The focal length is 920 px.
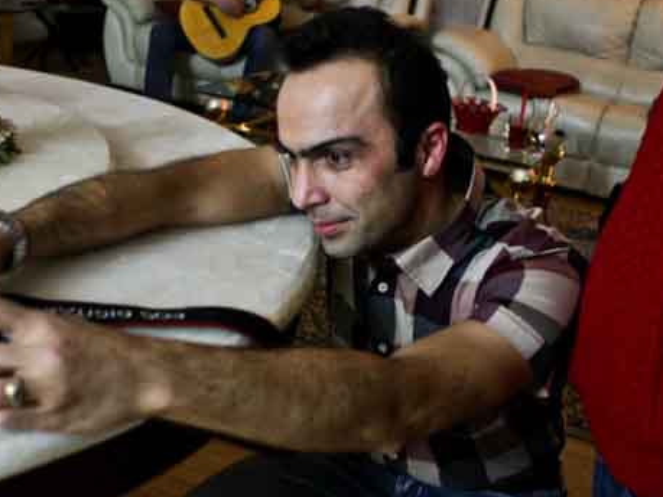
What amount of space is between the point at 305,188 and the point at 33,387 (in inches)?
18.5

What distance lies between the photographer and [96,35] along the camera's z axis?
235 inches

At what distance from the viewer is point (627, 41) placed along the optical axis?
4724mm

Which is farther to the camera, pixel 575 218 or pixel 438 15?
pixel 438 15

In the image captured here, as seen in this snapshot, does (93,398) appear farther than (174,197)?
No

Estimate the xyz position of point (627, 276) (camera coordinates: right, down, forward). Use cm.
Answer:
(31, 3, 98)

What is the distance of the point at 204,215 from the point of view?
3.71 ft

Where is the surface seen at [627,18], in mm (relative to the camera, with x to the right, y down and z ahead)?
(1519, -1183, 4682)

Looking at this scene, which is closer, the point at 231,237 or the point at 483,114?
the point at 231,237

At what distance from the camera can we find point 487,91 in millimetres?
4250

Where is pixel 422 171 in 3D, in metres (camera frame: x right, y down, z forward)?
(0.11, -0.09, 1.09)

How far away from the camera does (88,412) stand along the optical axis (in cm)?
68

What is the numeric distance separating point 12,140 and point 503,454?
75 centimetres

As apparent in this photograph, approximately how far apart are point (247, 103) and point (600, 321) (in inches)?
99.6

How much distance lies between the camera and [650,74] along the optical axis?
4568mm

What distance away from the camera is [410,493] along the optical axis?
3.96 feet

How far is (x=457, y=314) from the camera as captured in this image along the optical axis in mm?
1109

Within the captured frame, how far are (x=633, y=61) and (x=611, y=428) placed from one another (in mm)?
4060

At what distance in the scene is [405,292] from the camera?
1144mm

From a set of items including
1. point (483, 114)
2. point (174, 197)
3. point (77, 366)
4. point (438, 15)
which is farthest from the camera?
point (438, 15)

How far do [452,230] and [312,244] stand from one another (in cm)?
17

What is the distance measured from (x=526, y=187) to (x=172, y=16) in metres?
2.40

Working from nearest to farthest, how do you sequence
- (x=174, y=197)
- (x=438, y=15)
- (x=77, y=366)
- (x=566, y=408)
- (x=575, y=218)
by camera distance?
1. (x=77, y=366)
2. (x=174, y=197)
3. (x=566, y=408)
4. (x=575, y=218)
5. (x=438, y=15)
